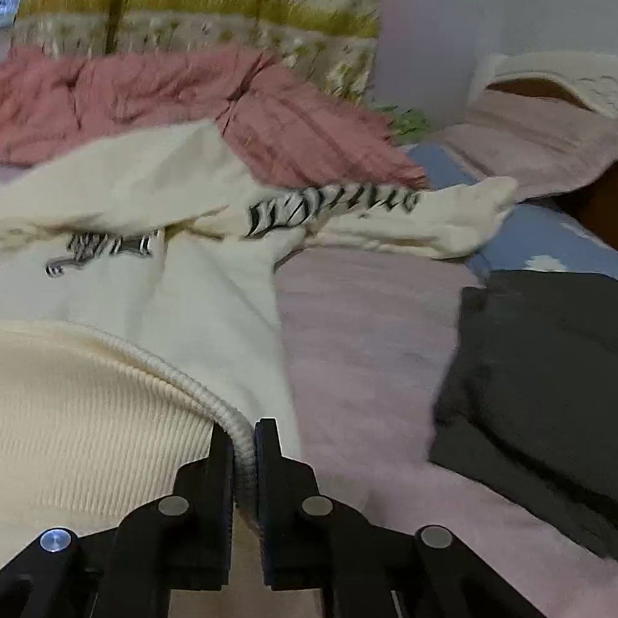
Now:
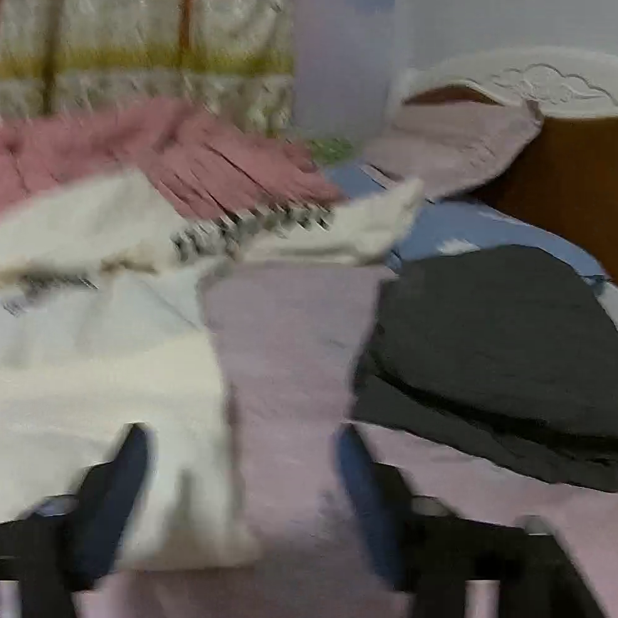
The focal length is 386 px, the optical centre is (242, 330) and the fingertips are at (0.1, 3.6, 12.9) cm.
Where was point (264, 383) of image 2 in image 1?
[337, 400]
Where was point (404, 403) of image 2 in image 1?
[489, 454]
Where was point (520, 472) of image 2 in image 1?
[579, 544]
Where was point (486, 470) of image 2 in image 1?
[550, 538]
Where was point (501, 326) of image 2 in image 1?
[594, 383]
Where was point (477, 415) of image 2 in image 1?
[557, 481]
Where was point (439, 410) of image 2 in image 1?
[521, 469]
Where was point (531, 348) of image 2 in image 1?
out of view
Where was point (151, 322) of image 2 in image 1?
[212, 304]
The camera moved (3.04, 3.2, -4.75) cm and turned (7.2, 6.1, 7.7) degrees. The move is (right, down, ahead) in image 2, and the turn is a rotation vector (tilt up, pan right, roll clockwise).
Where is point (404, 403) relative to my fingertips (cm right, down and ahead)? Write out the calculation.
Match in image 1: (489, 454)
Lens distortion: too large to triangulate
Depth by eye ≈ 25.6 cm
Right of the camera ≈ 11.6 cm
Down from the camera ≈ 5.2 cm
From the fingertips = (right, down, depth) − fingertips = (11.6, 5.2, 25.6) − (0.1, 3.6, 12.9) = (11.5, 1.6, 12.7) cm
If I closed now, would that point be between the fingertips? no
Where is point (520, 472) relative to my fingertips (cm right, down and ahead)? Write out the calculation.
Match in image 1: (579, 544)
Lens distortion: too large to triangulate
Depth by eye ≈ 21.2 cm
Right of the camera ≈ 20.1 cm
Down from the camera ≈ 10.3 cm
From the fingertips = (right, down, depth) − fingertips = (20.1, 10.3, 21.2) − (0.1, 3.6, 12.9) = (20.0, 6.7, 8.3) cm
If I closed now, would that point be between the fingertips? no
